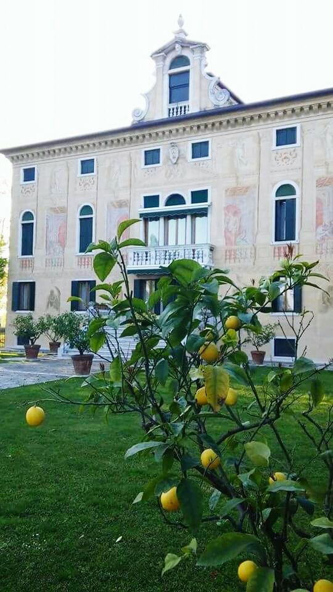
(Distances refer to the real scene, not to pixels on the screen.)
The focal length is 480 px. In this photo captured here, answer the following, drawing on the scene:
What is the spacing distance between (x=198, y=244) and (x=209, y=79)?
7.01 meters

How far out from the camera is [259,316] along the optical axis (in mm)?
17172

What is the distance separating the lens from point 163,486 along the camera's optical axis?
121 cm

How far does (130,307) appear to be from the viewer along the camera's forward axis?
5.11 ft

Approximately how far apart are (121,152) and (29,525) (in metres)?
19.0

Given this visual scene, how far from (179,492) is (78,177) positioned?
21.5 meters

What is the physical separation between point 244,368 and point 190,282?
26.7 inches

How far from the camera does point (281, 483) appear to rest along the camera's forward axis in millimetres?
1240

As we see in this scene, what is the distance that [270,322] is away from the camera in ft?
57.0

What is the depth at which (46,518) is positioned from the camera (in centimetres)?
348

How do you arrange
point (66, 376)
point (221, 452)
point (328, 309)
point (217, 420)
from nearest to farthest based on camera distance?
point (221, 452) → point (217, 420) → point (66, 376) → point (328, 309)

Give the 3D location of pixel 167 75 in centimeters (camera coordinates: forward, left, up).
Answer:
(2052, -4, 947)

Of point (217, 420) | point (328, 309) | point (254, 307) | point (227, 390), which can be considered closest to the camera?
point (227, 390)

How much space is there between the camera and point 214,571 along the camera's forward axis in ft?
9.30

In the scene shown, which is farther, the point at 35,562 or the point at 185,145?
the point at 185,145

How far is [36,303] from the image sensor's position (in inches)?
856

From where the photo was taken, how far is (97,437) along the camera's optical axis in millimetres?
5879

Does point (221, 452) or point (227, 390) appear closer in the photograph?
point (227, 390)

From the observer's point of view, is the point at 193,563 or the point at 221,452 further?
the point at 193,563

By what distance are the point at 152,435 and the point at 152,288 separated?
18.1 metres

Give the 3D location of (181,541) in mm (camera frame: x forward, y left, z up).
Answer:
(3141, -99, -1616)

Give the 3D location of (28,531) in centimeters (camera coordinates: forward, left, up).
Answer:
(326, 94, -161)

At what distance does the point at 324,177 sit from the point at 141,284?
820 cm
